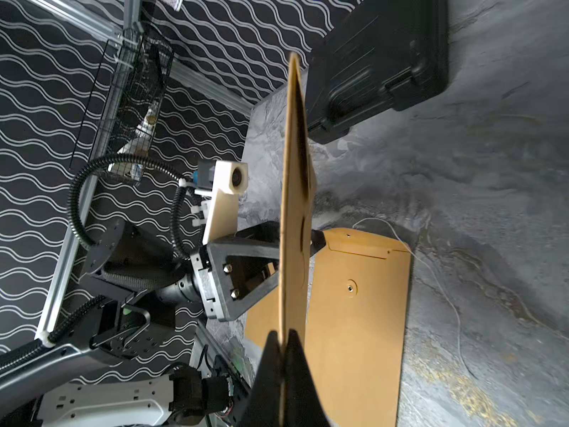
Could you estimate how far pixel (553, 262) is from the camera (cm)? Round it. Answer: 21 centimetres.
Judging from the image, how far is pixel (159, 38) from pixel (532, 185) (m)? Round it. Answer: 0.85 metres.
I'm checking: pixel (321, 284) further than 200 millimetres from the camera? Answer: Yes.
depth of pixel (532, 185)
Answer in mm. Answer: 231 millimetres.
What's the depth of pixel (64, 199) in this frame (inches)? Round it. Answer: 24 inches.
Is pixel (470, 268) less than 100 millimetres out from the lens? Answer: No.
